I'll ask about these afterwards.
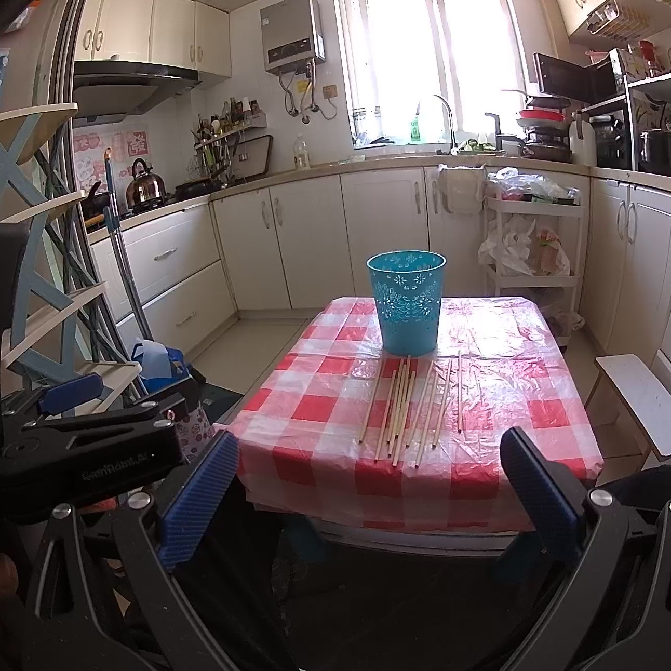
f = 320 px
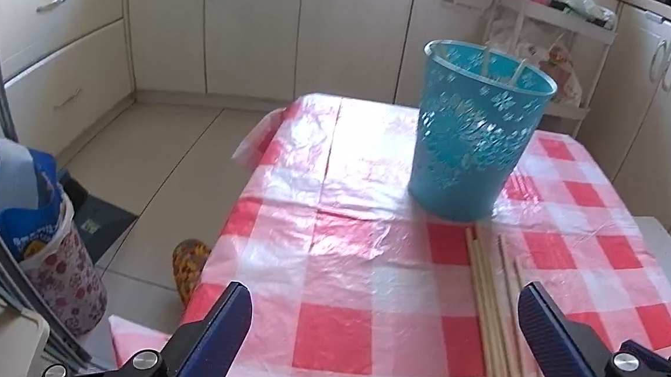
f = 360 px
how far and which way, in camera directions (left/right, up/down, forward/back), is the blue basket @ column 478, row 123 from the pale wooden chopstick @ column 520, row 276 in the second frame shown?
left by 5.0cm; up by 14.1cm; back by 2.3cm
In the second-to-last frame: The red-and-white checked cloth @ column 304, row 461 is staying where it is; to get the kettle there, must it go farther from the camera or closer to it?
closer
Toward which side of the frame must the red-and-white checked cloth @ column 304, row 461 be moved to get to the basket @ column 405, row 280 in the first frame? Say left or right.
right
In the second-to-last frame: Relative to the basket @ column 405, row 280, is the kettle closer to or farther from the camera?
farther
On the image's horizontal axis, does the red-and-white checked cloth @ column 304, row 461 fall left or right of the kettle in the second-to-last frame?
right
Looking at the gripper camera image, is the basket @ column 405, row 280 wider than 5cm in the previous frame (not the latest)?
yes
